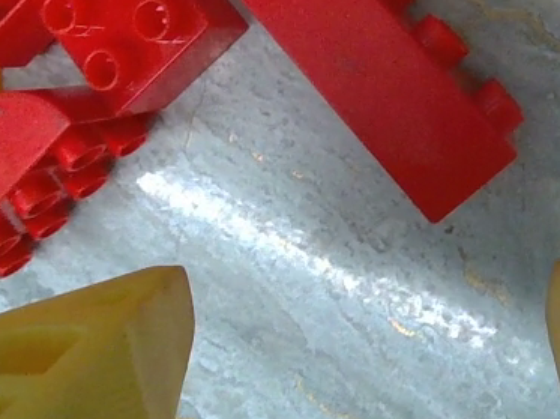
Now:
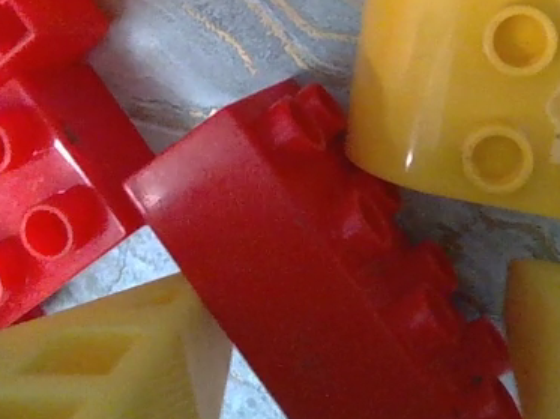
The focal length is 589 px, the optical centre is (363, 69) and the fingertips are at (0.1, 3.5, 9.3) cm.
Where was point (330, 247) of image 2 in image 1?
out of view
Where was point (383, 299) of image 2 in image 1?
[405, 26]
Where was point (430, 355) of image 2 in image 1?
[445, 62]
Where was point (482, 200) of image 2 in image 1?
out of view
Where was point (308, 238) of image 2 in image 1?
out of view
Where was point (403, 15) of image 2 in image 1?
out of view
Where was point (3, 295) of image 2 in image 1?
[120, 76]
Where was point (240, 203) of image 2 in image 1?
out of view
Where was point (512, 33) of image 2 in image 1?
out of view
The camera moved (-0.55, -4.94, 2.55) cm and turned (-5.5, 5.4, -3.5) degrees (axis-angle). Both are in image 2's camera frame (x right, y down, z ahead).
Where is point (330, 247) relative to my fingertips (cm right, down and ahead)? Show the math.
In image 1: out of view, so can't triangulate
Depth by eye ~ 7.4 cm
Right of the camera = (x - centre x) * depth / focal length = (330 - 363) * 7.4 / 589 = -0.4 cm
Down from the camera = (y - centre y) * depth / focal length = (247 - 69) * 7.4 / 589 = 2.2 cm
Offset = (right, down, depth) - fingertips = (-0.4, 2.2, 7.4) - (0.1, 3.5, 9.3) = (-0.5, -1.3, -1.9) cm
Between the fingers? no
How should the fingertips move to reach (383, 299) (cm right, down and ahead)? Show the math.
In image 1: (405, 26)
Lens distortion: small
With the camera's turn undone = (405, 26) rotated by (5.5, -5.4, 3.5) degrees = (354, -30)
Shift in y = -30 - 299 = -329 px
Pixels from centre = -30 - 69 = -99 px
Depth = (focal length * move down - pixels from centre * move ahead) / shift = (589 * (-4.94) - (-99) * 2.55) / (-329) = (-2909.66 - (-252.45)) / (-329) = -2657.21 / (-329) = 8.1 cm
Right of the camera = (x - centre x) * depth / focal length = (383 - 363) * 8.1 / 589 = 0.3 cm
Down from the camera = (y - centre y) * depth / focal length = (299 - 69) * 8.1 / 589 = 3.2 cm
Offset = (right, down, depth) - fingertips = (0.3, 3.2, 8.1) - (0.1, 3.5, 9.3) = (0.2, -0.3, -1.2) cm
Between the fingers? yes
